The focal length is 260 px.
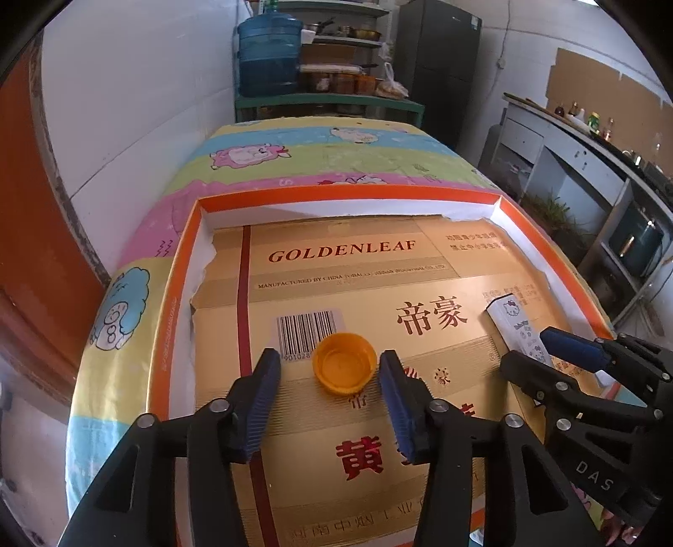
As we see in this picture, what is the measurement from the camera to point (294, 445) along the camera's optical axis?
0.101m

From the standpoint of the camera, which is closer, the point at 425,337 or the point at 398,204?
the point at 425,337

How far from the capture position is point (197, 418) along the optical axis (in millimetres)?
67

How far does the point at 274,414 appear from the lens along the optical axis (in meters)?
0.109

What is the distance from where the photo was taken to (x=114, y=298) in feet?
0.485

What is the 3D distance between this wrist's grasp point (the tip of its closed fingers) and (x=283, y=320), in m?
0.033

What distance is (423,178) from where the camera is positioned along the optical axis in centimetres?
31.0

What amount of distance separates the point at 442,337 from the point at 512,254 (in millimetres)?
143

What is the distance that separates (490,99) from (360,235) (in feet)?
7.881

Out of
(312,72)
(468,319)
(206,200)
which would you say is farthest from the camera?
(312,72)

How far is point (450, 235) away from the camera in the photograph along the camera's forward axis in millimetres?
216

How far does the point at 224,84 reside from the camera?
0.585 meters

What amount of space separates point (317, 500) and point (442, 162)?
0.461 metres

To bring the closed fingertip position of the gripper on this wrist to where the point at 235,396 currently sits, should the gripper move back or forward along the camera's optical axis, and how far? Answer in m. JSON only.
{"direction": "back", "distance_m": 0.049}

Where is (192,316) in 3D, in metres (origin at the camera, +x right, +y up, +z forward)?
(-0.082, -0.017, 0.137)

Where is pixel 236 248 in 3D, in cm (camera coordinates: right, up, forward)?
(-7.1, 3.0, 18.5)

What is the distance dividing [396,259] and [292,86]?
3.443ft

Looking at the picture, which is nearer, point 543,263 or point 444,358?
point 444,358

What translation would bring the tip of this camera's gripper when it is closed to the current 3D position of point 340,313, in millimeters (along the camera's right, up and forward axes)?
(5, 21, 17)

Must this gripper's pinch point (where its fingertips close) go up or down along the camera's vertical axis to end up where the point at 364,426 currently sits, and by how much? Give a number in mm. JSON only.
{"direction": "down", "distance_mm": 30}

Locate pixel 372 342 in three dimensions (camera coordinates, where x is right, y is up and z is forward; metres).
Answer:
(0.022, -0.029, 0.136)

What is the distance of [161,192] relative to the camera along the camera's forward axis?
0.272 metres

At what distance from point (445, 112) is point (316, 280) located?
7.739 ft

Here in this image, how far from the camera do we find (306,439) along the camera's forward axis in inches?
4.08

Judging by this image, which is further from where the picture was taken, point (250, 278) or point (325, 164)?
point (325, 164)

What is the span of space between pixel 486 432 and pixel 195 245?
0.192 m

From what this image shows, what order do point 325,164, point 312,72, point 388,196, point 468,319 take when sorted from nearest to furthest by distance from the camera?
point 468,319 < point 388,196 < point 325,164 < point 312,72
